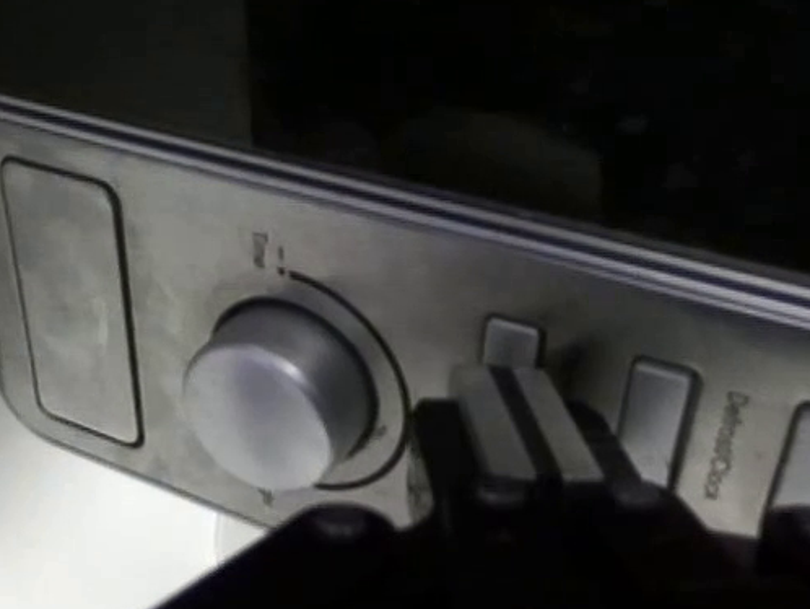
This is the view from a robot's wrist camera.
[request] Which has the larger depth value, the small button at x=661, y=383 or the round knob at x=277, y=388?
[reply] round knob
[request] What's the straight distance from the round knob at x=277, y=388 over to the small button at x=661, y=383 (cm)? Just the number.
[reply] 5.8
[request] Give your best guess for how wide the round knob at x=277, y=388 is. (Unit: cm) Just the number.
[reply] 2.8
